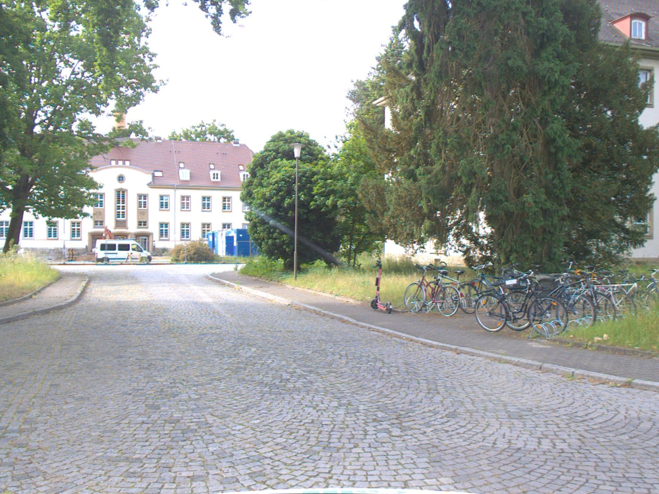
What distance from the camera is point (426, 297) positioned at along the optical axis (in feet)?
52.6

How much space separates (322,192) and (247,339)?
19428 mm

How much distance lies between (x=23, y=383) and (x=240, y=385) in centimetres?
249

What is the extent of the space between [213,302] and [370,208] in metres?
10.4

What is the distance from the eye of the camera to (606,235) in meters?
27.8

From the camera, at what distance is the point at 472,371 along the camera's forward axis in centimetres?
849

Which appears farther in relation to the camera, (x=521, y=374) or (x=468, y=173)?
(x=468, y=173)

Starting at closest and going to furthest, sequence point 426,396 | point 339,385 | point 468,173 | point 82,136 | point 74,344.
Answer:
point 426,396 → point 339,385 → point 74,344 → point 468,173 → point 82,136

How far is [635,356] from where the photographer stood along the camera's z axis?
9707 mm

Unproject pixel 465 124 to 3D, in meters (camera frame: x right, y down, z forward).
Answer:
(4.40, -3.79, 21.58)

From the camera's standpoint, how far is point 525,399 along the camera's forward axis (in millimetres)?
6786

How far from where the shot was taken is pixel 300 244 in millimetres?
30290

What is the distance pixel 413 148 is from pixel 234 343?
542 inches

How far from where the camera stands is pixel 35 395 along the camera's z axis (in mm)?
6938

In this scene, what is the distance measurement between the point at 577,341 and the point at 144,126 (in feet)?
119

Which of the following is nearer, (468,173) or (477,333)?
(477,333)

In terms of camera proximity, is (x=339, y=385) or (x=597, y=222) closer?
(x=339, y=385)

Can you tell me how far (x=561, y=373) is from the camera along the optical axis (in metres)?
8.92

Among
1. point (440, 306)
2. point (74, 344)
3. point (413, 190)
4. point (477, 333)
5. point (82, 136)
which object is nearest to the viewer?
point (74, 344)

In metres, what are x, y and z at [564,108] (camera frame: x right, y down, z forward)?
(8.22, -4.64, 23.36)

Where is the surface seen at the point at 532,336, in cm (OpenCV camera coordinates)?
(353, 149, 1163)

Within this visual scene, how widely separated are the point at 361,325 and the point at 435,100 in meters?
10.3

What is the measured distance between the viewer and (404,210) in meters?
23.0
